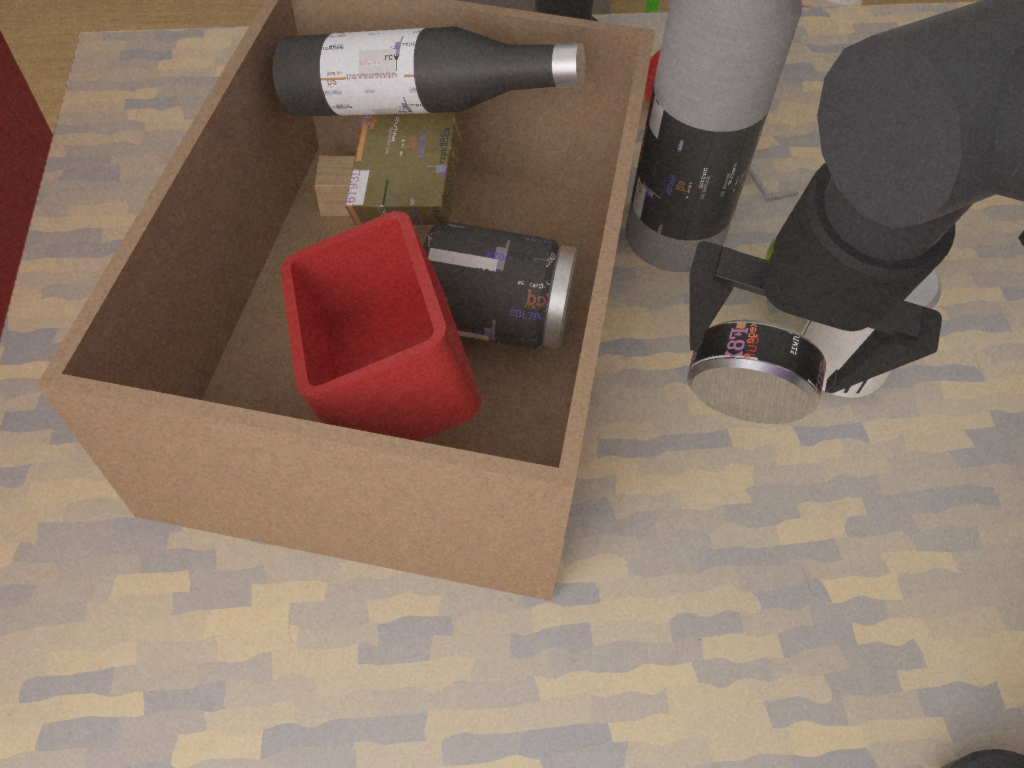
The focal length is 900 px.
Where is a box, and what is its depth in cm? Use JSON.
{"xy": [405, 167], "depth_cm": 67.9}
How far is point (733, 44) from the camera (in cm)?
58.8
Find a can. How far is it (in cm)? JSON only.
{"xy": [757, 372], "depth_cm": 55.1}
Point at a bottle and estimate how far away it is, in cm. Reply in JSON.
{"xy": [413, 71], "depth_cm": 64.4}
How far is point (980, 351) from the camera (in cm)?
74.0
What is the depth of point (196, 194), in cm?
61.8
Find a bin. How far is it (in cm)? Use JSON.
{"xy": [370, 321], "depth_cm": 64.9}
